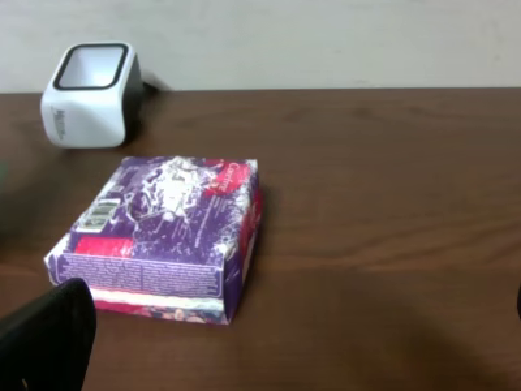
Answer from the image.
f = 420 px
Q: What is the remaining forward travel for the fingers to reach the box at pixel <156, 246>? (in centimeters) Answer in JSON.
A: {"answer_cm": 14.0}
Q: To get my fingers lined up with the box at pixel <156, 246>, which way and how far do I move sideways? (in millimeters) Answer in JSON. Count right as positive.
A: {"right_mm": -86}
